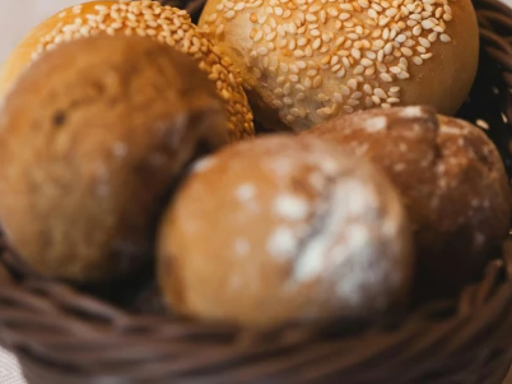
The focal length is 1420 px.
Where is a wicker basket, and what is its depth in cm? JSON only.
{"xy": [331, 351], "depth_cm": 35.0}
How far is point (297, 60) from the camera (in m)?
0.45
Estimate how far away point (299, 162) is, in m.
0.37
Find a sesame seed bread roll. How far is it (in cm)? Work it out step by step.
Position in the image: (344, 24)
Edges: (201, 17), (476, 29)
Size in the image = sqrt((476 - 201)**2 + (29 - 17)**2) = 275 px
Real size ~ 8.8 cm
Distance = focal length * real size / size in the image = 1420 * 8.8 / 275 = 45.4 cm
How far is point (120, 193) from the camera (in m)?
0.37
